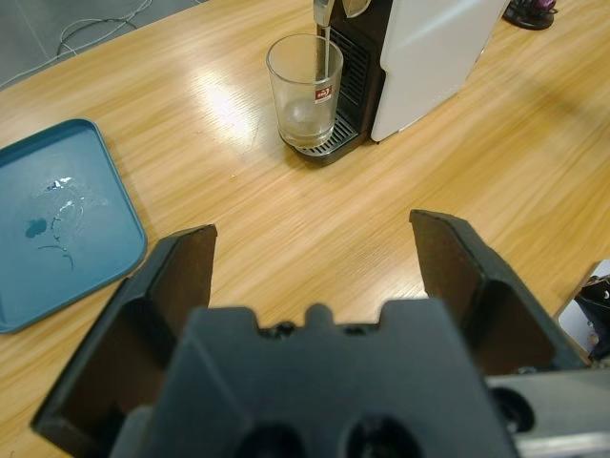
Q1. Determine whether point (150, 285) or point (53, 297) is closer to the camera.
A1. point (150, 285)

Q2. Determine whether point (295, 211) or point (105, 40) is closer to the camera.
A2. point (295, 211)

Q3. Tell me the distance from the viewpoint to point (301, 152). [cm] No need to be exact.
A3. 33

Q4. Find the depth of point (452, 145). [cm] No need to be exact.
A4. 37

Q5. Along the viewing direction, how far away is point (305, 145), in cm? No need to be exact.
A5. 33

Q6. how far between point (301, 152) and point (452, 145)
[cm] No need to be exact.
A6. 20

